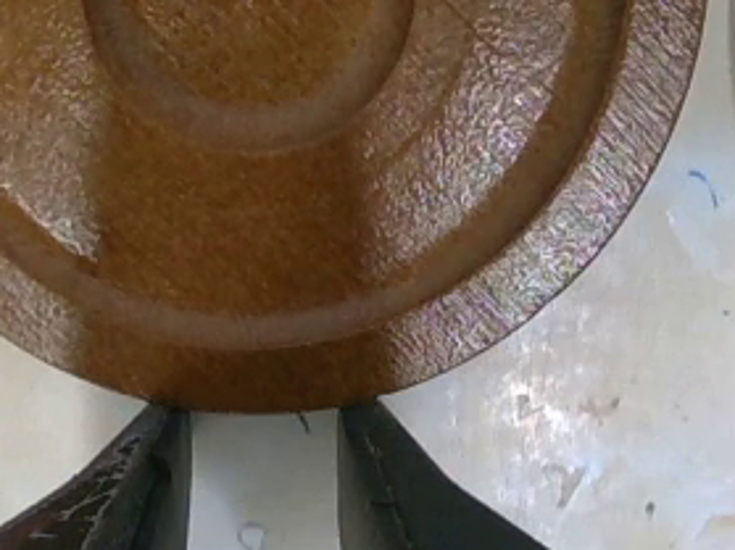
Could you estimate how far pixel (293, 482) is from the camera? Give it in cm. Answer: 15.3
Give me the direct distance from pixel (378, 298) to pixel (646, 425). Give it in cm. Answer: 4.9
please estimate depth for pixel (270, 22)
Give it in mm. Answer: 128
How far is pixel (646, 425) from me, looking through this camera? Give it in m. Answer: 0.156
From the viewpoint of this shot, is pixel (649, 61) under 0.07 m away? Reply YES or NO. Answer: NO
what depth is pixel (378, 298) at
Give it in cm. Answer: 13.5
